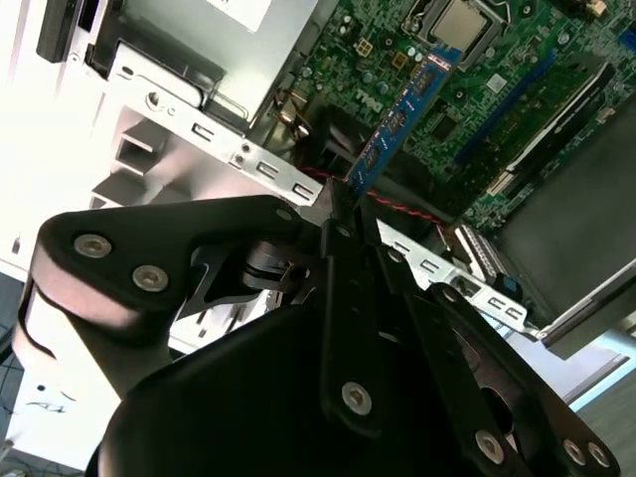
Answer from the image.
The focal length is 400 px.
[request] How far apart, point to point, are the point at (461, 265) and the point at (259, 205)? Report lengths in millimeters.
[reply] Estimated: 169mm.
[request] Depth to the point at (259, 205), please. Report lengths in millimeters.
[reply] Depth: 115mm.
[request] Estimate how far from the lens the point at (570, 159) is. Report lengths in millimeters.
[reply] Around 354mm.
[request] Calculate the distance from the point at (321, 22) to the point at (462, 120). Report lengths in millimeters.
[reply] The distance is about 146mm.
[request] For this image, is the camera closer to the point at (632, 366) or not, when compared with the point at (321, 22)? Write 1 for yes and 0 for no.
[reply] 0
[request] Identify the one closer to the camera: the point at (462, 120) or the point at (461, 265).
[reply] The point at (461, 265), it seems.
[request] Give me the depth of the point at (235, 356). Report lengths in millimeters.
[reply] It's about 71mm away.
